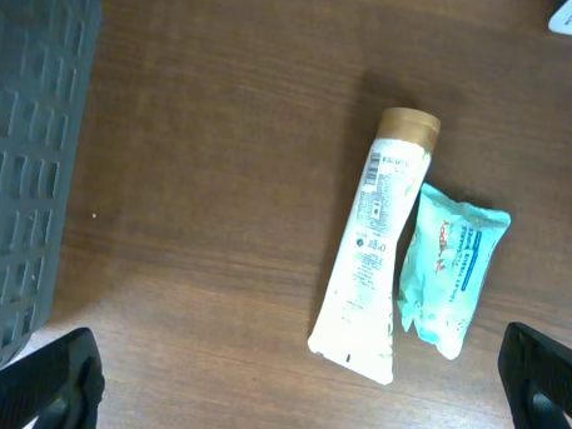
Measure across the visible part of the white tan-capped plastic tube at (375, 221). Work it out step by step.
True size: about 21.0 cm
Edge pixels: (349, 367), (397, 109)
Size in the image = sqrt((397 - 349)^2 + (367 - 109)^2) = 262 px
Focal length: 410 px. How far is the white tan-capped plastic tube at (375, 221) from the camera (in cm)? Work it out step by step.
Depth = focal length * true size / size in the image = 410 * 21.0 / 262 = 32.9 cm
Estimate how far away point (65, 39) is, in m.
0.293
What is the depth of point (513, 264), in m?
0.360
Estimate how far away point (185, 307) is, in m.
0.353
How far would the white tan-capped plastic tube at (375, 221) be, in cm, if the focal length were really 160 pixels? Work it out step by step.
Depth = focal length * true size / size in the image = 160 * 21.0 / 262 = 12.8 cm
